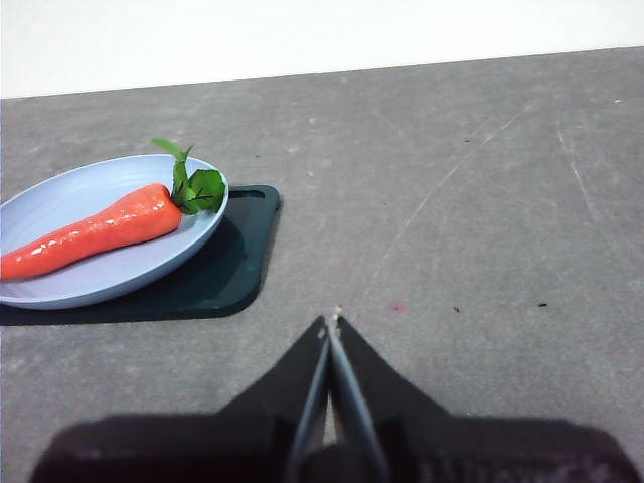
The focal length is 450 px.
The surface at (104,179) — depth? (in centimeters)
42.4 centimeters
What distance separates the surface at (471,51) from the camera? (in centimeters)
69.4 centimeters
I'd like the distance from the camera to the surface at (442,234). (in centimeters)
34.8 centimeters
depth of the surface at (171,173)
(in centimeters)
41.6 centimeters
